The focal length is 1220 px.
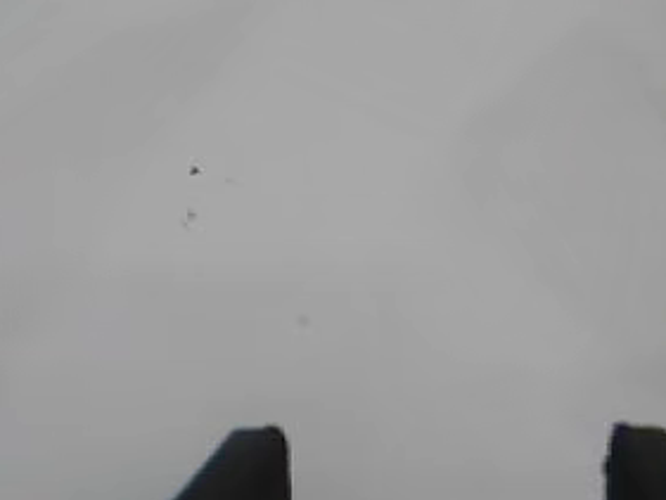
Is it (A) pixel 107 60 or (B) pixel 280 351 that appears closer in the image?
(B) pixel 280 351

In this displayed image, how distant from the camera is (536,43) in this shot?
485mm

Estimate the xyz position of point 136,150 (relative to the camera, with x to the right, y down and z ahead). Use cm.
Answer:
(-7.3, -3.8, 47.0)

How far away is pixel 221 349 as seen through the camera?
0.416 m

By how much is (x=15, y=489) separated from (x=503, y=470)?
0.498ft

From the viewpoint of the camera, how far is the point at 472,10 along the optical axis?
19.63 inches

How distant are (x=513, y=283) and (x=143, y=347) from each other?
0.416ft

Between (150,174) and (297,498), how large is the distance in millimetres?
144

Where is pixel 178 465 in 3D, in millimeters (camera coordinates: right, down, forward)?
(-48, 68, 393)

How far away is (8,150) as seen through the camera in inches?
18.72

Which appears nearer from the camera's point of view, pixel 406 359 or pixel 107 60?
pixel 406 359

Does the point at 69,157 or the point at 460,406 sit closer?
the point at 460,406

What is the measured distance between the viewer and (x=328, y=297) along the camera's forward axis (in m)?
0.424

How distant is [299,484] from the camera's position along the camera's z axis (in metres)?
0.385

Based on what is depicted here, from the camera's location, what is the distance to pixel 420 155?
1.497 feet

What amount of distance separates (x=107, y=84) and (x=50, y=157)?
40mm

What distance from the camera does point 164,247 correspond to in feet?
1.452

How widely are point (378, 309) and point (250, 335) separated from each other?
0.144ft

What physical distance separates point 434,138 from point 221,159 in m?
0.080

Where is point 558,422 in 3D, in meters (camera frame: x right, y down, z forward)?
(0.072, 0.055, 0.386)

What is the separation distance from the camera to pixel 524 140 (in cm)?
45.5
